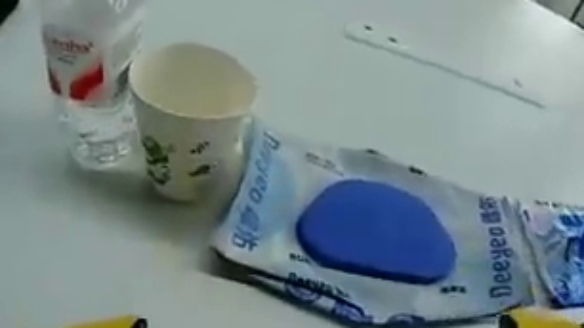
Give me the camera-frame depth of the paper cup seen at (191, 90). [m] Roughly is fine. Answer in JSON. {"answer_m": 0.24}
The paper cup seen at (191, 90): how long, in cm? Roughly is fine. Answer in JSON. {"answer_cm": 9}
